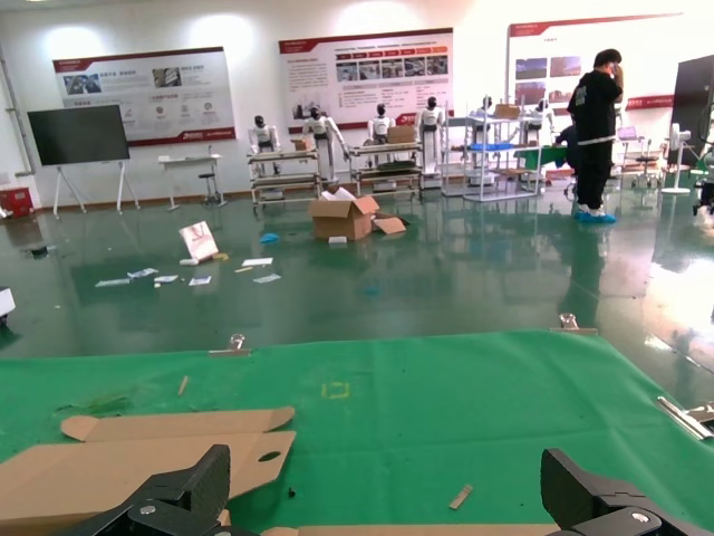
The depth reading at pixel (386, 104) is 6.31 m.
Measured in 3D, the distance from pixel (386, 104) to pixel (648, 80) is 3.57 m.
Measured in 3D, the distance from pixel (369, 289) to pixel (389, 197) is 3.78 m.
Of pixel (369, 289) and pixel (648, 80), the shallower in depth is pixel (369, 289).
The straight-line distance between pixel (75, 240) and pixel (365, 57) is 4.45 m.
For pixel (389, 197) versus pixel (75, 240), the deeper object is pixel (389, 197).
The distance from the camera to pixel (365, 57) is 6.08 m.
